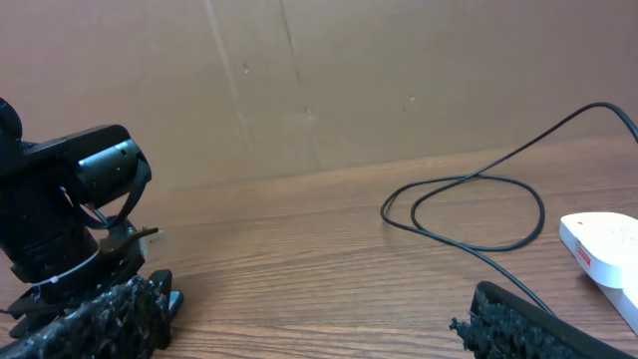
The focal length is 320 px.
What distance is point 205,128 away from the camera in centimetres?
67.8

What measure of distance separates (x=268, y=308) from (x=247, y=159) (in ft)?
1.28

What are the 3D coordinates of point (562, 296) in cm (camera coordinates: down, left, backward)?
(10.3, -21.3, -27.7)

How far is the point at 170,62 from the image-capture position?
63.7 centimetres

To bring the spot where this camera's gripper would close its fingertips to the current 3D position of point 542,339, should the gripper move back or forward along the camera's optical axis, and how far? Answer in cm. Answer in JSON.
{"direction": "back", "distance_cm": 2.8}

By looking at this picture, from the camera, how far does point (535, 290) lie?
288mm

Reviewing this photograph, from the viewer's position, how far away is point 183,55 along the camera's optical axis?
624 mm

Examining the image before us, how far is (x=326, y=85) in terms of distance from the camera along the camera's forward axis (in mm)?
584

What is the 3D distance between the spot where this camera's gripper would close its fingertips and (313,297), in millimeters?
271

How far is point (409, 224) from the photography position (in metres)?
0.42

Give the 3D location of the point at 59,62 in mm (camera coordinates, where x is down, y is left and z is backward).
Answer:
(-250, 556, -693)

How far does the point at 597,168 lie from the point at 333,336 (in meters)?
0.42

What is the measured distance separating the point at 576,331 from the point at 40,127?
102.7 cm

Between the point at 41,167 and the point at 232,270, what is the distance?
0.24 m

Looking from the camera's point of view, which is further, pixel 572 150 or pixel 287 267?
pixel 572 150

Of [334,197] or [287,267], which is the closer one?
[287,267]

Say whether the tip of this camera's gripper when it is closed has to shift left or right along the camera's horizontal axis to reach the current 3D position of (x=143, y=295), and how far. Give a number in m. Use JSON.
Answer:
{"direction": "left", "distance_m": 0.047}

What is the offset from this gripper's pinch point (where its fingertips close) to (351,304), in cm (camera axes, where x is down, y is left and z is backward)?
(9.4, -3.6, -23.3)

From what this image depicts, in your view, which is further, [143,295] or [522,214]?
[522,214]

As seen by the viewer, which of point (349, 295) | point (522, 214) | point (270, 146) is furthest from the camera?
point (270, 146)

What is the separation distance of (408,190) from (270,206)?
0.23 meters

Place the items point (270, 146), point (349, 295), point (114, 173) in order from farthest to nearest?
point (270, 146) > point (349, 295) > point (114, 173)

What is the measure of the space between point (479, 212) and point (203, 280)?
36.6 cm

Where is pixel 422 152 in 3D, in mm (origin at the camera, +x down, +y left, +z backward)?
(-47, -194, -592)

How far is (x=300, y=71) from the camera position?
1.919 feet

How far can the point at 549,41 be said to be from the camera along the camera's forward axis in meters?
0.48

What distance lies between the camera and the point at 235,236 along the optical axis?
0.51 metres
